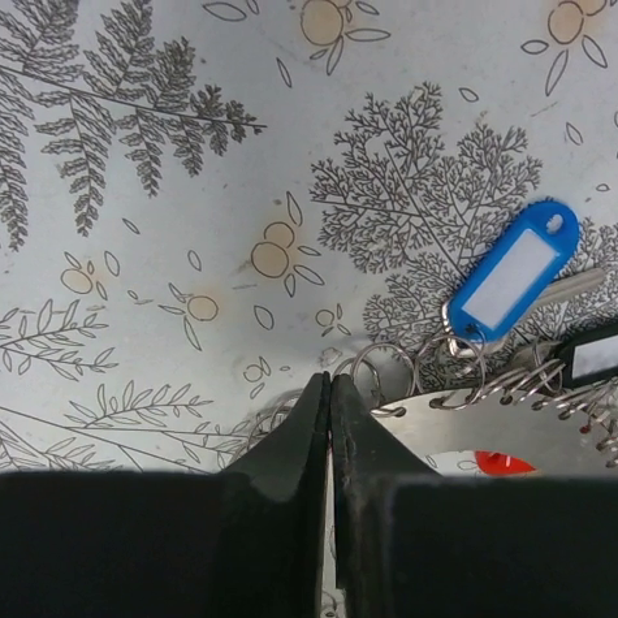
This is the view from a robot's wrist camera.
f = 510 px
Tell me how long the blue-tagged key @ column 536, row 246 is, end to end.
about 4.8 centimeters
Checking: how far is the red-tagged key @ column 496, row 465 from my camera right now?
about 18.4 centimeters
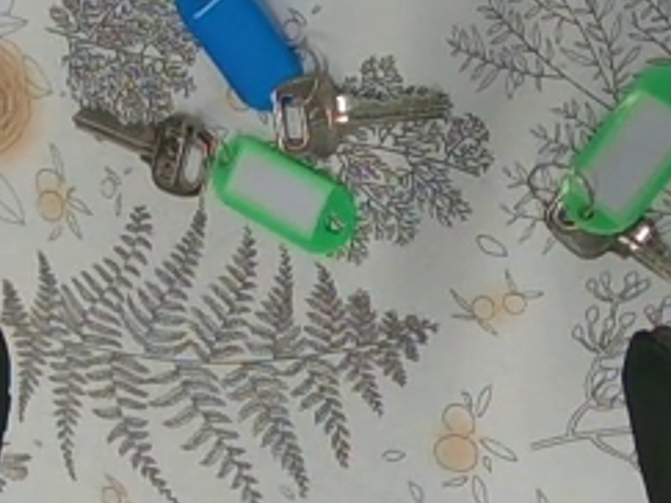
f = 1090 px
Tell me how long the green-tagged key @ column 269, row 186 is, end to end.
about 4.9 centimeters
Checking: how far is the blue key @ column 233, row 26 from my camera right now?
about 31.0 centimeters
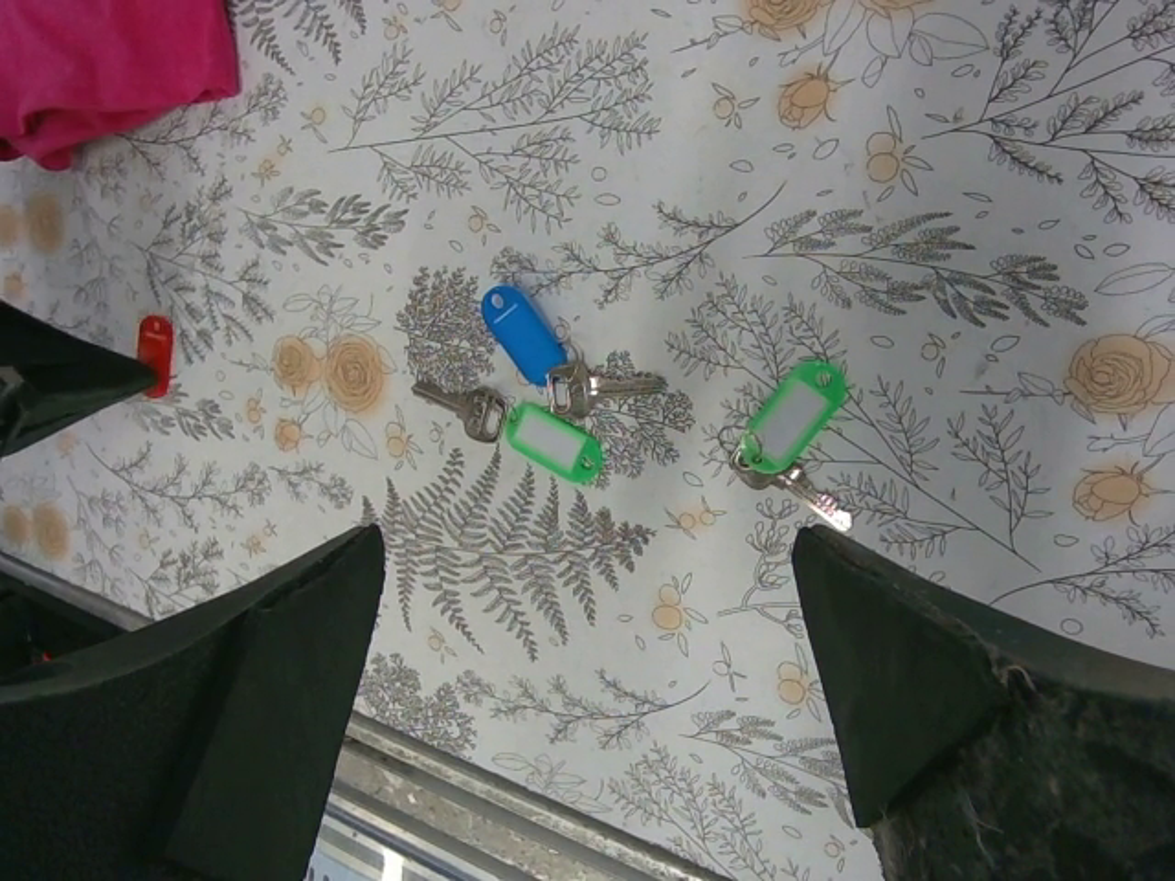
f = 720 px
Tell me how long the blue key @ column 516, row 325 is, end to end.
about 4.3 centimeters
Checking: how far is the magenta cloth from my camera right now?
about 37.2 centimeters
